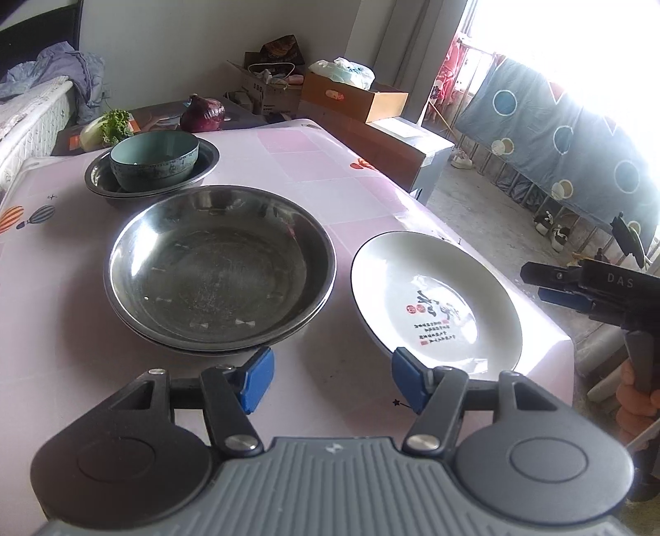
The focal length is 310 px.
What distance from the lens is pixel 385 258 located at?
30.2 cm

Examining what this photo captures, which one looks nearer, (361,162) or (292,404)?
(292,404)

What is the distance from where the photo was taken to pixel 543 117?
5.015 ft

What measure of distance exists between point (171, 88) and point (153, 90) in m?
0.111

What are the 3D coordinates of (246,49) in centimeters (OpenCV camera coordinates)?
(-50.9, -136.8, 139.3)

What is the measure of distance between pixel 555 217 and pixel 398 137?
1565mm

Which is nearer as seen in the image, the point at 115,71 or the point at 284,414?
the point at 284,414

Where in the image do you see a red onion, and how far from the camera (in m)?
[203,114], 0.520 m

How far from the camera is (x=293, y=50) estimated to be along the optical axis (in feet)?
4.508

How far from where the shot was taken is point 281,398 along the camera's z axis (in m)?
0.201

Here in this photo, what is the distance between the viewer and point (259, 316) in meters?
0.240

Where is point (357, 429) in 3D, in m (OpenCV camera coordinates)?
(0.018, 0.105, 0.197)

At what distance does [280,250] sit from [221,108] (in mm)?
460

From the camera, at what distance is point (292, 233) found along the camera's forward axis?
0.288m

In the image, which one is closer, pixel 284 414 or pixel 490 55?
pixel 284 414

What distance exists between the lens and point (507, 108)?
1734 mm

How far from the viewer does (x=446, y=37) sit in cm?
101.7

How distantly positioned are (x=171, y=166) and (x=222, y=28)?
1.663 metres
